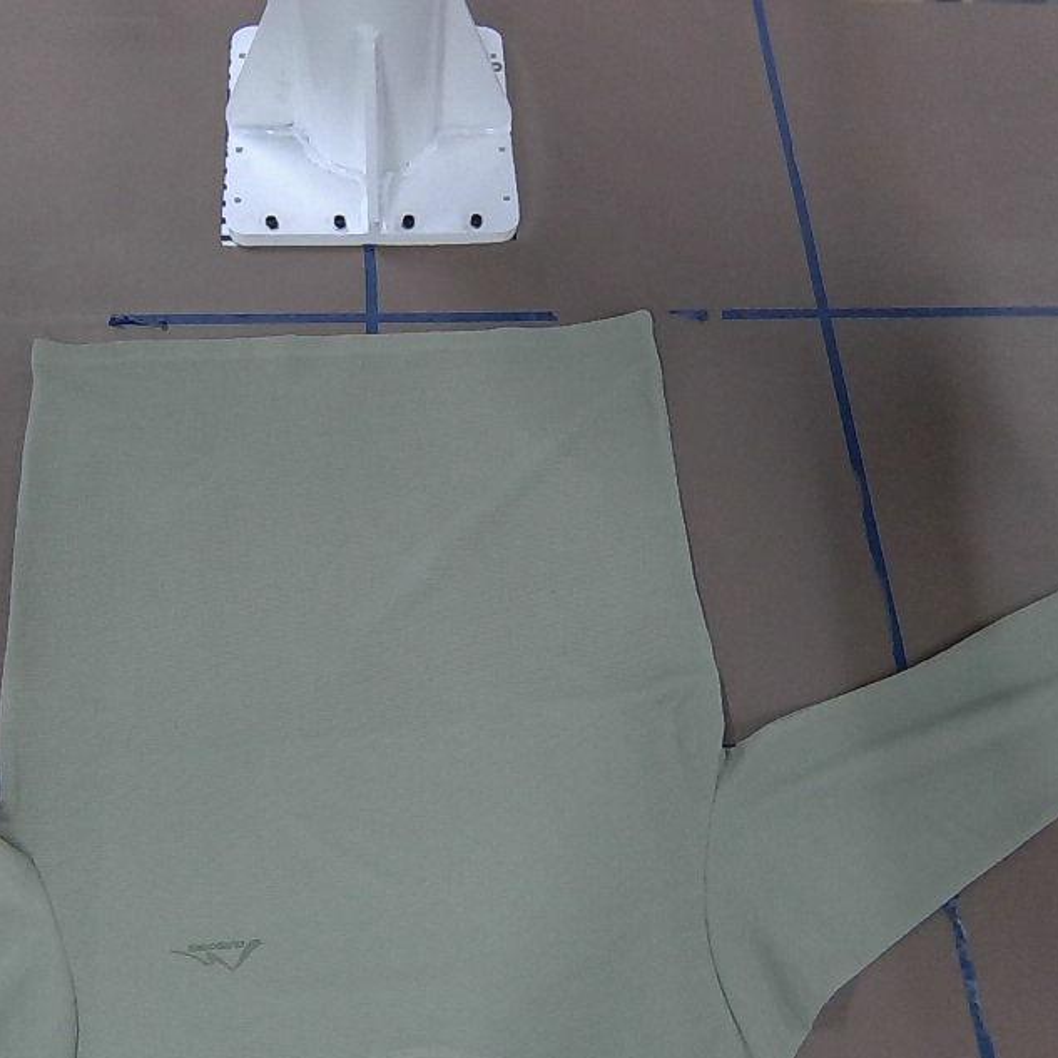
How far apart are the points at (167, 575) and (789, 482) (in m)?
0.509
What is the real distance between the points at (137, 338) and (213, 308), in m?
0.072
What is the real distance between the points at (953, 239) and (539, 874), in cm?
71.7
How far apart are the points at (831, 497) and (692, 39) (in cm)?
53.4
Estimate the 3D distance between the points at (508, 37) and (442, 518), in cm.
54.9
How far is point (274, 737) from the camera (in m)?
0.822
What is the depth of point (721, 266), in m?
1.041
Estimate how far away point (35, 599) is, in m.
0.872
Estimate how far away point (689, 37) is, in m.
1.164
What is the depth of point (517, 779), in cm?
82.2
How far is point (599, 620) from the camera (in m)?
0.877
